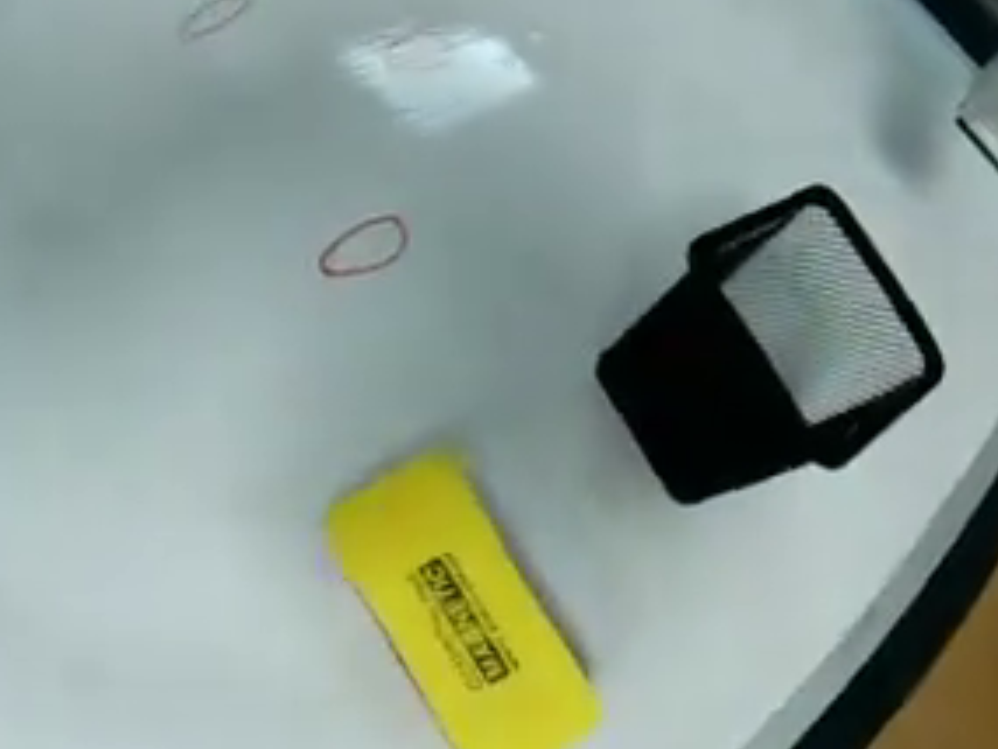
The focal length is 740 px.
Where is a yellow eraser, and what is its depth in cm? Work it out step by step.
Position in the image: (421, 547)
Edge pixels: (401, 654), (524, 582)
Apparent span = sqrt((524 - 401)^2 + (654 - 582)^2) = 143 px
Real span ≈ 4.8 cm
Depth = focal length * real span / apparent span = 740 * 4.8 / 143 = 24.8 cm
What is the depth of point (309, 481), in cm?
26.5
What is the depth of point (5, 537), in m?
0.237
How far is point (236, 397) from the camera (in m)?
0.266
